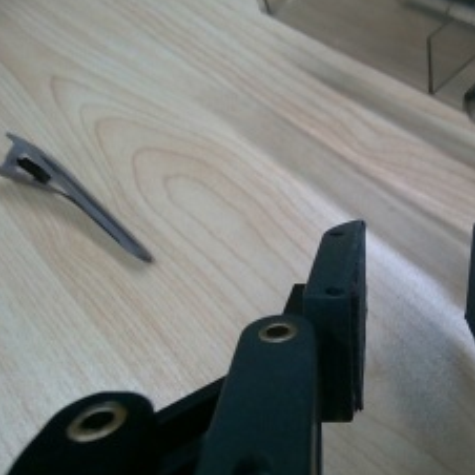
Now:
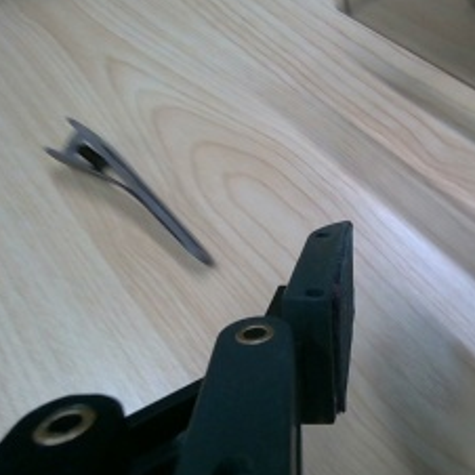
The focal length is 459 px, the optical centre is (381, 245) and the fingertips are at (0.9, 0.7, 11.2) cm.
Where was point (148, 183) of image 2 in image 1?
[89, 189]
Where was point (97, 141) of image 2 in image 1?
[37, 153]
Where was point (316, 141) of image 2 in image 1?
[252, 139]
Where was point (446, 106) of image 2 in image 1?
[376, 97]
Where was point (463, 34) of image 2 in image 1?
[391, 29]
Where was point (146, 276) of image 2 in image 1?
[86, 276]
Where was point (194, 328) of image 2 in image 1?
[133, 322]
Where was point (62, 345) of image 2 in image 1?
[4, 349]
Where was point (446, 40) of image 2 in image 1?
[376, 36]
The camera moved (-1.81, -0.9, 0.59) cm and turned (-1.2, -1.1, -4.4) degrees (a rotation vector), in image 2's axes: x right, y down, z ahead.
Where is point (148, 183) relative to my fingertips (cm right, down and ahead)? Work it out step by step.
Match in image 1: (89, 189)
Lens distortion: small
Corrected for the turn = (89, 189) rotated by (1.2, 1.1, 4.4) degrees = (106, 158)
Shift in x = 106 - 148 = -42 px
Pixels from centre = 106 - 381 = -275 px
Depth = (focal length · move right - pixels from centre · move ahead) / shift = (459 · (-1.81) - (-275) · 0.59) / (-42) = (-830.79 - (-162.25)) / (-42) = -668.54 / (-42) = 15.9 cm
Right of the camera = (x - centre x) · depth / focal length = (148 - 381) · 15.9 / 459 = -8.1 cm
Down from the camera = (y - centre y) · depth / focal length = (183 - 245) · 15.9 / 459 = -2.1 cm
From the fingertips = (right, down, depth) - fingertips = (-8.1, -2.1, 15.9) - (0.9, 0.7, 11.2) = (-9.0, -2.8, 4.7) cm
Would closing now pinch that exact spot? no
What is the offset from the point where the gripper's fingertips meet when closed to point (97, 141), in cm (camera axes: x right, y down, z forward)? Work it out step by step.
Match in image 1: (37, 153)
Lens distortion: small
Corrected for the turn = (37, 153) rotated by (1.2, 1.1, 4.4) degrees = (57, 119)
Shift in x = 57 - 97 = -40 px
Pixels from centre = 57 - 381 = -324 px
Depth = (focal length · move right - pixels from centre · move ahead) / shift = (459 · (-1.81) - (-324) · 0.59) / (-40) = (-830.79 - (-191.16)) / (-40) = -639.63 / (-40) = 16.0 cm
Right of the camera = (x - centre x) · depth / focal length = (97 - 381) · 16.0 / 459 = -9.9 cm
Down from the camera = (y - centre y) · depth / focal length = (141 - 245) · 16.0 / 459 = -3.6 cm
From the fingertips = (right, down, depth) - fingertips = (-9.9, -3.6, 16.0) - (0.9, 0.7, 11.2) = (-10.8, -4.3, 4.8) cm
Would closing now pinch that exact spot? no
